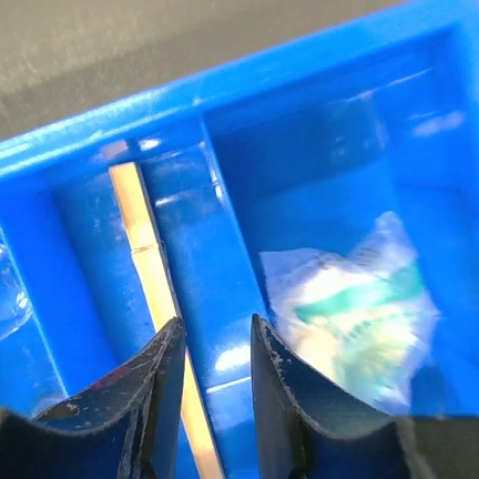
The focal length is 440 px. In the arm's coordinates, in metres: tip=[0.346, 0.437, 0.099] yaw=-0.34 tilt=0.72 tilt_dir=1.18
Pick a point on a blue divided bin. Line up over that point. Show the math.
Blue divided bin: at (285, 146)
Where the gripper would land: (214, 287)
Gap right in the picture ~ 0.035 m
Gap up in the picture ~ 0.070 m
Picture right, in the arm's axes = (cos(yaw), sin(yaw)) = (cos(-0.34), sin(-0.34)) = (0.943, -0.333)
Picture up, in the arm's axes = (-sin(yaw), cos(yaw)) = (0.333, 0.943)
Move = gap right * picture right + gap up * picture up = 0.035 * (0.943, -0.333) + 0.070 * (0.333, 0.943) = (0.056, 0.054) m
Target = tip + move = (0.346, 0.437) + (0.056, 0.054) = (0.402, 0.491) m
Distance to move = sqrt(0.056**2 + 0.054**2) = 0.078 m
Lined up to begin with (within 0.02 m)? 0.078 >= 0.02, so no
